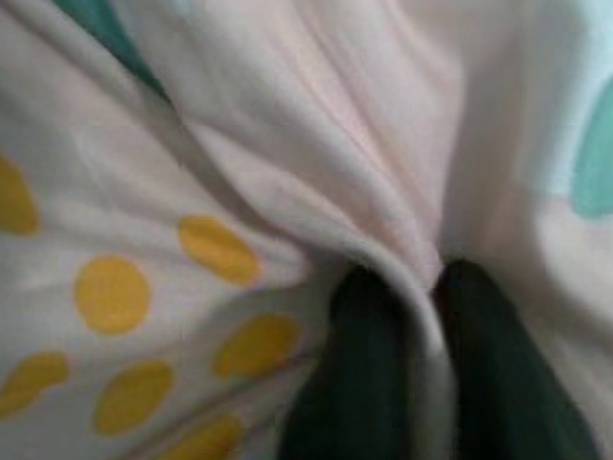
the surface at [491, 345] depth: 74 mm.
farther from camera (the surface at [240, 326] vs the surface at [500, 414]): The surface at [240, 326].
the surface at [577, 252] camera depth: 86 mm.
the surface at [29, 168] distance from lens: 84 mm.
